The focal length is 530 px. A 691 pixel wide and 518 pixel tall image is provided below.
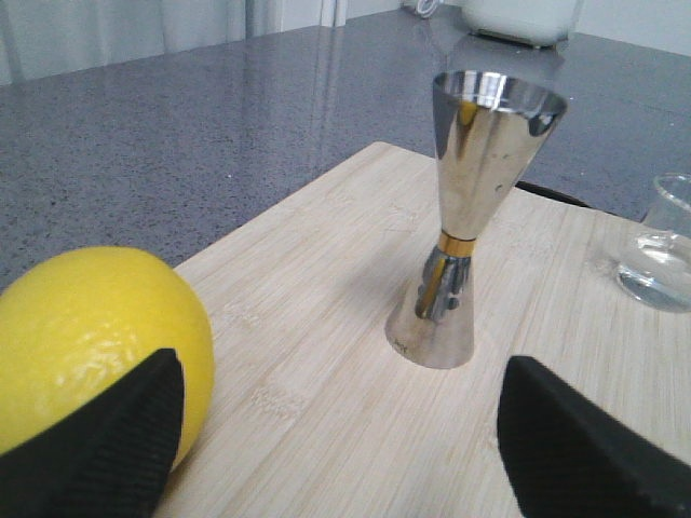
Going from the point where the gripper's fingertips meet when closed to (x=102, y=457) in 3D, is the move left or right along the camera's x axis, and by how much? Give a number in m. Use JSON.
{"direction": "left", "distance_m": 0.034}

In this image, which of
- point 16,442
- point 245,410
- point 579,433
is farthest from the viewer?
point 245,410

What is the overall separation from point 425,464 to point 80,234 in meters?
0.229

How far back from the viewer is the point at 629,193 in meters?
0.468

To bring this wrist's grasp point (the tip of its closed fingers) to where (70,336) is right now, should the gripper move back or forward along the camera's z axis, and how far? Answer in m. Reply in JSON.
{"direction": "forward", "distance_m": 0.020}

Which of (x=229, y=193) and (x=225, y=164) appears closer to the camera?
(x=229, y=193)

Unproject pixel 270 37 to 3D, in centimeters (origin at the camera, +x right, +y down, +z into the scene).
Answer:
(-11.2, -29.6, 79.1)

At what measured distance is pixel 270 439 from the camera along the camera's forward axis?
186 mm

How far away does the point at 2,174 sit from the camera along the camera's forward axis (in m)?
0.351

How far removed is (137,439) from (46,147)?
36.9cm

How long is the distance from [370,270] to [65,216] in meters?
0.186

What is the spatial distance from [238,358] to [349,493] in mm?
70

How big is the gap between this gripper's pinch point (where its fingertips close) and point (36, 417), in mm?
74

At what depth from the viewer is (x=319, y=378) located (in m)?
0.214

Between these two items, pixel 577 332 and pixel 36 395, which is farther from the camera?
pixel 577 332

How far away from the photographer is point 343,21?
0.946m

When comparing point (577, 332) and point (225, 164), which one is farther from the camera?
point (225, 164)

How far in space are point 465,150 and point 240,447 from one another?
12.6 centimetres

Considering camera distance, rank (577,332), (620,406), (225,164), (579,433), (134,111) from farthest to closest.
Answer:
1. (134,111)
2. (225,164)
3. (577,332)
4. (620,406)
5. (579,433)

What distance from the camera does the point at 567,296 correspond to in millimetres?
290

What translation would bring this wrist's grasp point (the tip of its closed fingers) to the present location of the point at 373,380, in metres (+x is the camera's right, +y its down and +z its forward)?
(0.011, 0.025, 0.102)

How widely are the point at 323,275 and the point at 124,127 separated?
0.263m

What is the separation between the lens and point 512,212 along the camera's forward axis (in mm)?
368

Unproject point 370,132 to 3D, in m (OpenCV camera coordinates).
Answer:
(0.024, -0.102, 0.514)

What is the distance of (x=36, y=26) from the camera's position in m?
0.519

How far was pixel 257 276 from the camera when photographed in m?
0.266

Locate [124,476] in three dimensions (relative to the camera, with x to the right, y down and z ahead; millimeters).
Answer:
(-35, 38, 85)
